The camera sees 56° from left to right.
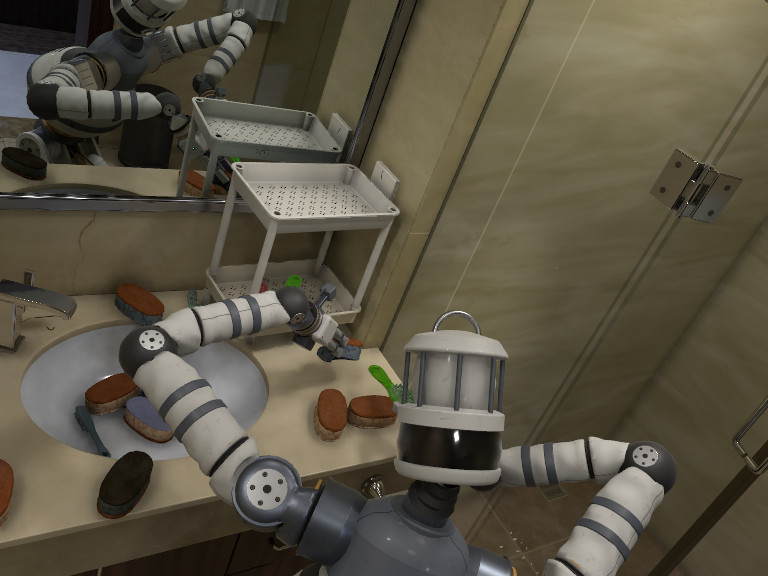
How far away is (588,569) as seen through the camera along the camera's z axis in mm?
1056

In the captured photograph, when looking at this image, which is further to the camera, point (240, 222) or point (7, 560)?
point (240, 222)

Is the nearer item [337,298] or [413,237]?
[413,237]

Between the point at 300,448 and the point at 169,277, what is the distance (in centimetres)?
52.0

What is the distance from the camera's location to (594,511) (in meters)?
1.111

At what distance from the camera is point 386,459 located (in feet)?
4.860

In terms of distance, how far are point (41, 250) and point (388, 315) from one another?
0.751 meters

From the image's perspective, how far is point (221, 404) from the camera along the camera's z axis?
3.650ft

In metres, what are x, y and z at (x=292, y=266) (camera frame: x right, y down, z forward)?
(-0.221, -0.052, 1.758)

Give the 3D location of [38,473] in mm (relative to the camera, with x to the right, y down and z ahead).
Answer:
(-565, 303, 1192)

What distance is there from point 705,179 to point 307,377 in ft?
2.961

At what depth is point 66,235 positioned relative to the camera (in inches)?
57.48

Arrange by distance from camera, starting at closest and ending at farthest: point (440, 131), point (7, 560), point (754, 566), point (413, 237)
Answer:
1. point (7, 560)
2. point (440, 131)
3. point (413, 237)
4. point (754, 566)

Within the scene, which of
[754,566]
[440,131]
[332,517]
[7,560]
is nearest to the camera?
[332,517]

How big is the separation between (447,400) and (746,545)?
1986mm

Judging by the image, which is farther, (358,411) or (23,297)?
(358,411)

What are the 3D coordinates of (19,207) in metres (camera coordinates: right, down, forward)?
(-0.681, -0.150, 1.363)

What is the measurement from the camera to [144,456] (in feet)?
4.061

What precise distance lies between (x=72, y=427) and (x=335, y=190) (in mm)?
728

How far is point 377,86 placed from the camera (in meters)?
1.582

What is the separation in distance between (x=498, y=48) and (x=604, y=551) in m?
0.889

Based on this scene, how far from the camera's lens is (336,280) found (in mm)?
1754

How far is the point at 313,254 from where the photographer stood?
1825 millimetres
